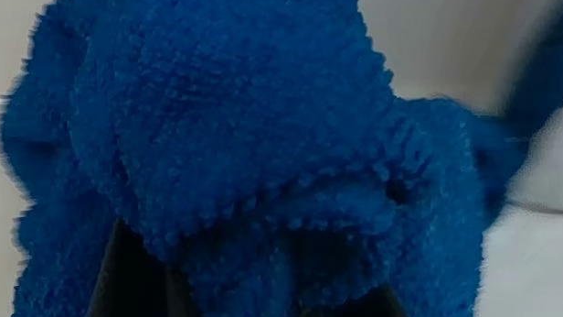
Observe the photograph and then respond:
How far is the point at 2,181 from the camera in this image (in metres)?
0.18

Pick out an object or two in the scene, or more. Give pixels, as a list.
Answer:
- towel [222,81]

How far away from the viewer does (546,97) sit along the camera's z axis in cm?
18.7

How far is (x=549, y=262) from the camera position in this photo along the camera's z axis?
0.632ft

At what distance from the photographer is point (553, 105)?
0.19m

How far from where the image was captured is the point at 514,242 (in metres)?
0.20

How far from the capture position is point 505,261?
19.0cm
